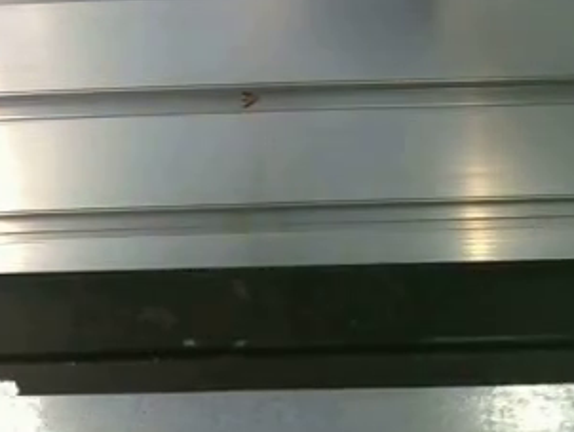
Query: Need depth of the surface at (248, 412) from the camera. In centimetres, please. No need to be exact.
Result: About 7 centimetres
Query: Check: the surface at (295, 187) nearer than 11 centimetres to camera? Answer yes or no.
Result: No
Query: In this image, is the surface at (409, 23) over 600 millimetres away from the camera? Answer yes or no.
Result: No
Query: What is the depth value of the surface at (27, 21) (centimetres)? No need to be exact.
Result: About 25 centimetres
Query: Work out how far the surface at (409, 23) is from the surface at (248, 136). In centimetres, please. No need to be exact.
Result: About 7 centimetres
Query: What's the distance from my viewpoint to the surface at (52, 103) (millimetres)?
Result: About 254 millimetres
